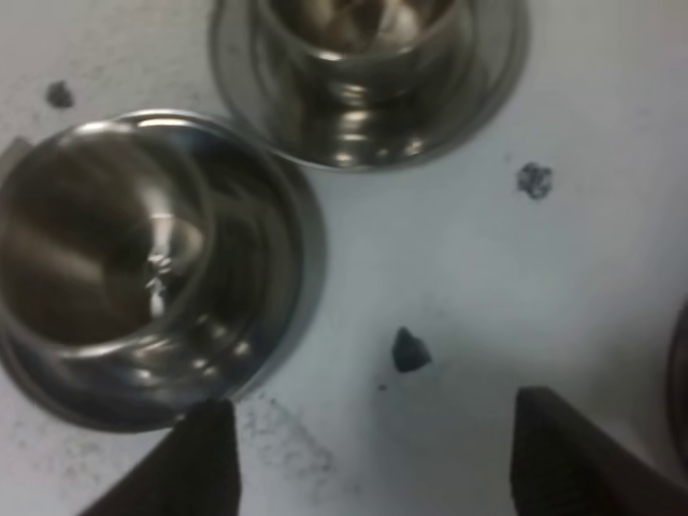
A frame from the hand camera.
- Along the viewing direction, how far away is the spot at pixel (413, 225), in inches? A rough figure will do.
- The spot at pixel (413, 225) sits about 7 in away.
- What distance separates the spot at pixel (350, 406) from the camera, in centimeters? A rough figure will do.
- Roughly 18 cm from the viewpoint.
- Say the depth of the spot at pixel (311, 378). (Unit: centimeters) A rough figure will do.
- It's about 18 cm away.
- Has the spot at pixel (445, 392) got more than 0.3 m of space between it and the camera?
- no
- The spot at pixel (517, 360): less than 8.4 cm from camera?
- no
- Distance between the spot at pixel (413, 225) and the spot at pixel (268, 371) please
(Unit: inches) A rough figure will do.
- Somewhere around 2 in.
